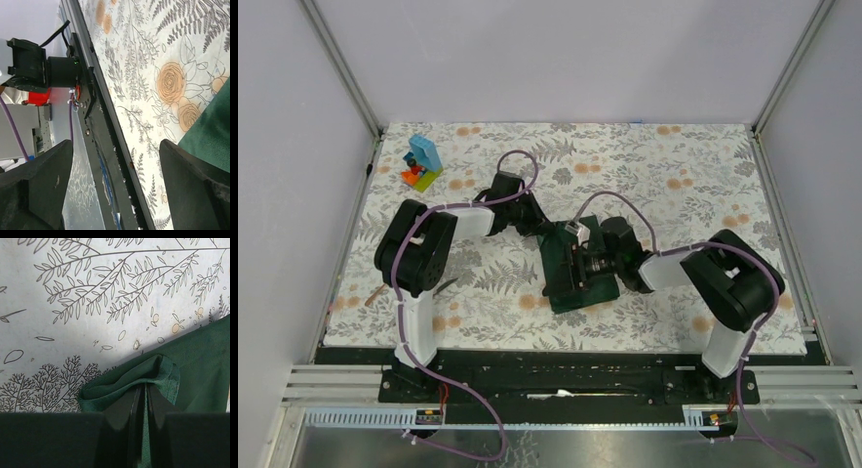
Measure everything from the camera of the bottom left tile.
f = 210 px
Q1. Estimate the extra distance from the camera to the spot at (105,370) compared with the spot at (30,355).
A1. 29 millimetres

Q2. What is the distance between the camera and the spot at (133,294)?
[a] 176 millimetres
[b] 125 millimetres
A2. [b] 125 millimetres

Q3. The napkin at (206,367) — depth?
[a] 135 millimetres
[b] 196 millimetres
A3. [b] 196 millimetres

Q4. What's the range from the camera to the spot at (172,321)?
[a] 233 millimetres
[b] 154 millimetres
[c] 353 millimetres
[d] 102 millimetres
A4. [b] 154 millimetres

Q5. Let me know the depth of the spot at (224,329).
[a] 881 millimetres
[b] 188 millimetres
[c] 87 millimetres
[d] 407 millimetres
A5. [b] 188 millimetres

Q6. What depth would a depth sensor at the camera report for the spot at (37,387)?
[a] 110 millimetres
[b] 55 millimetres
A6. [a] 110 millimetres

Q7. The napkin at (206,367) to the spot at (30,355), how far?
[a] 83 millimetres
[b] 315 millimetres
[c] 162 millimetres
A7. [c] 162 millimetres

